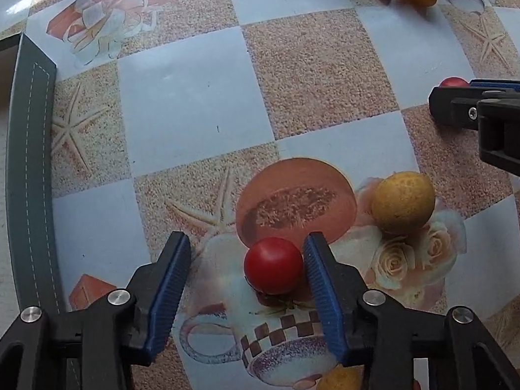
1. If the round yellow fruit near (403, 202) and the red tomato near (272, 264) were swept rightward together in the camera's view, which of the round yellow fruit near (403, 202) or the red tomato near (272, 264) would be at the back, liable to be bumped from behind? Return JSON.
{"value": "the red tomato"}
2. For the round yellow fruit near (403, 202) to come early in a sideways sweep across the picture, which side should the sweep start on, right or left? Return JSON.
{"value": "right"}
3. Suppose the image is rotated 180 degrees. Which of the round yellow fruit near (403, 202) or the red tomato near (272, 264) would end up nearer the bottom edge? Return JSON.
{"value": "the round yellow fruit"}
